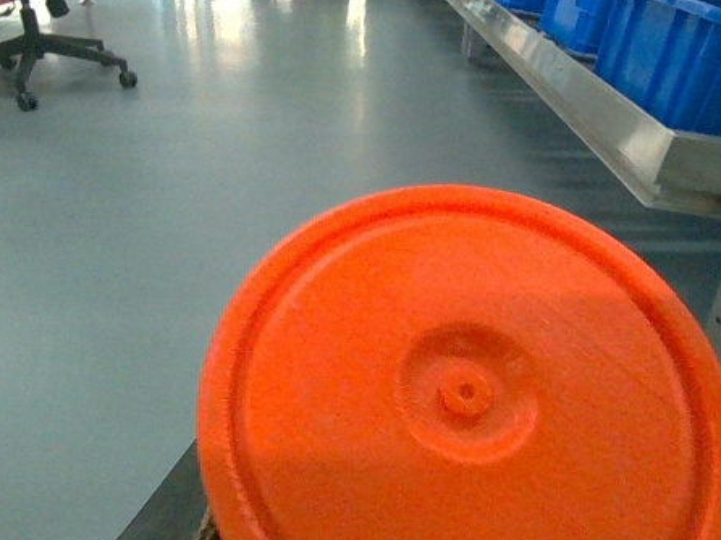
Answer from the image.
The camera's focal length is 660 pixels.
Q: Is the spot at (586, 523) in excess of 3 cm from the lens? Yes or no?
A: Yes
Q: Guess how far the spot at (303, 333) is from the lens. (Unit: centimeters) Round it. Number only.
A: 6
Q: what depth is the spot at (351, 385) at
(Unit: centimeters) Round it. Number only.
A: 6
Q: For this image, determine the depth of the spot at (514, 385). (Unit: centimeters) Round it. Number only.
A: 6
Q: How far does the camera sit from the spot at (522, 220) in centimeters? Round it. Number only.
A: 6
Q: For this image, determine the depth of the spot at (611, 518). (Unit: centimeters) Round it. Number only.
A: 6
Q: Could you estimate how far the spot at (704, 500) is from the camera in centimeters? Round it. Number only.
A: 6
